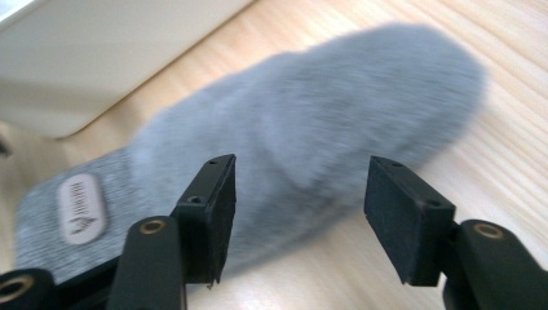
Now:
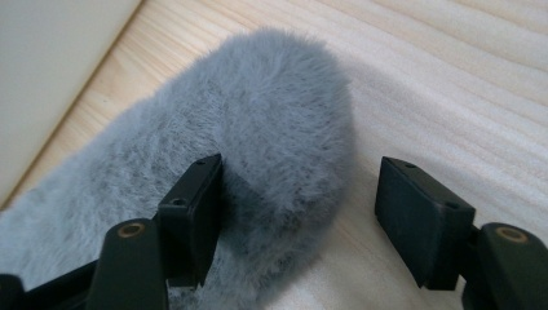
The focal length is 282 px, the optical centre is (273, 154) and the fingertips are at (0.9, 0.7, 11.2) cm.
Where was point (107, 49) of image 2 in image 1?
[234, 13]
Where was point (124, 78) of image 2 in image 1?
[247, 37]
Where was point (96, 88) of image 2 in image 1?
[219, 38]
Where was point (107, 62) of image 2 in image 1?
[233, 22]
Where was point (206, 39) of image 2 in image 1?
[325, 27]
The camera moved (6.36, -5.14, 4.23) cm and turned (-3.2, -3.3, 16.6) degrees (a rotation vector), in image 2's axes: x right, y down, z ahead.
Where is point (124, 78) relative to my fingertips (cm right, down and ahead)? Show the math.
Match in image 1: (247, 37)
Lens distortion: small
Corrected for the turn = (247, 37) rotated by (3.2, 3.3, -16.6) degrees = (228, 30)
Parallax in x = 228 - 124 = 104 px
Pixels from centre = 228 - 273 = -45 px
Depth = (focal length · move right - pixels from centre · move ahead) / parallax = (282 · 6.36 - (-45) · 4.23) / 104 = (1793.52 - (-190.35)) / 104 = 1983.87 / 104 = 19.1 cm
Right of the camera = (x - centre x) · depth / focal length = (124 - 273) · 19.1 / 282 = -10.1 cm
Down from the camera = (y - centre y) · depth / focal length = (78 - 154) · 19.1 / 282 = -5.1 cm
From the fingertips = (right, down, depth) - fingertips = (-10.1, -5.1, 19.1) - (0.9, 0.7, 11.2) = (-11.0, -5.8, 7.9) cm
If I closed now, would that point be between the fingertips? no
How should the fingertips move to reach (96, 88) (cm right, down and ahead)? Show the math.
Match in image 1: (219, 38)
Lens distortion: small
Corrected for the turn = (219, 38) rotated by (3.2, 3.3, -16.6) degrees = (201, 39)
Parallax in x = 201 - 96 = 105 px
Pixels from centre = 201 - 273 = -72 px
Depth = (focal length · move right - pixels from centre · move ahead) / parallax = (282 · 6.36 - (-72) · 4.23) / 105 = (1793.52 - (-304.56)) / 105 = 2098.08 / 105 = 20.0 cm
Right of the camera ≈ -12.7 cm
Down from the camera ≈ -4.8 cm
From the fingertips = (right, down, depth) - fingertips = (-12.7, -4.8, 20.0) - (0.9, 0.7, 11.2) = (-13.6, -5.5, 8.8) cm
If I closed now, would that point be between the fingertips? no
